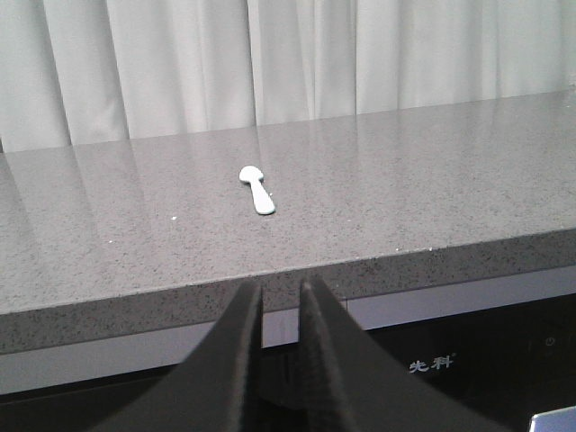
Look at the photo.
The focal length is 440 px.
Query: Please estimate how far the surface at column 168, row 111 lies from the surface at column 234, row 185. Measure in m. Tell me briefly.
Result: I get 0.429 m.
Query: What is the distance between the camera and the surface at column 234, row 185, in m? Tell me briefly.
Result: Somewhere near 0.620 m.
Query: Is the surface at column 168, row 111 in excess of 1.7 m from the lens?
Result: nope
Query: Is distance camera to the surface at column 146, row 216 smaller than 0.2 m?
Result: nope
